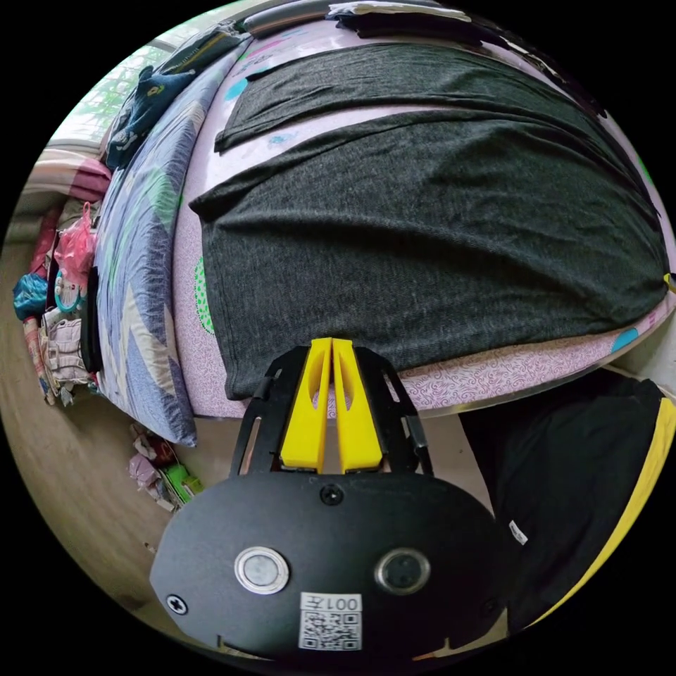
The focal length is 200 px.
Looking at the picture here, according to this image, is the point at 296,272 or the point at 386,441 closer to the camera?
the point at 386,441

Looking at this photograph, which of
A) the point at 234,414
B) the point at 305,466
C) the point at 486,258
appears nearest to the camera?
the point at 305,466

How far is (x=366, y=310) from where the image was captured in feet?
0.505

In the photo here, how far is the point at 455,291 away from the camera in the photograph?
0.134 meters

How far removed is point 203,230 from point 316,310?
0.641 ft

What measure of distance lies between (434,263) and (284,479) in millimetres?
158

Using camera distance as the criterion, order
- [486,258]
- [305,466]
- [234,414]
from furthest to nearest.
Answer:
[234,414], [486,258], [305,466]

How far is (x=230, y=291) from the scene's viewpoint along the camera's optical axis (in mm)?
188

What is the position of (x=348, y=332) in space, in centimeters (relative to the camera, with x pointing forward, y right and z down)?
(16.1, 0.5, -0.9)

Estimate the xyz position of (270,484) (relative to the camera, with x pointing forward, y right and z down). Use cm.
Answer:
(4.7, -2.1, 4.1)

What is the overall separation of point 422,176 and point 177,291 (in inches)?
12.68

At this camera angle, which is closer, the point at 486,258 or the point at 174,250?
the point at 486,258

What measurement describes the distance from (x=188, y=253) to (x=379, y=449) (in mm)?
309

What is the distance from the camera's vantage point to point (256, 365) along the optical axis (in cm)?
18.8

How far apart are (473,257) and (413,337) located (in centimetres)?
8.0

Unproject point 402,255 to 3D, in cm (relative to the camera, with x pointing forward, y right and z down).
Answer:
(14.0, 4.6, -6.7)

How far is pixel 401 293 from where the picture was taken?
0.145m

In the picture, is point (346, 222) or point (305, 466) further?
point (346, 222)

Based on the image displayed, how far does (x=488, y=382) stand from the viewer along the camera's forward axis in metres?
0.138

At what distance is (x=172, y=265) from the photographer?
215 millimetres

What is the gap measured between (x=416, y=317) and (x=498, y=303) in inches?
2.76

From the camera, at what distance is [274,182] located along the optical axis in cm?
15.8

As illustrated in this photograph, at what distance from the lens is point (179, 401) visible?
0.211 m
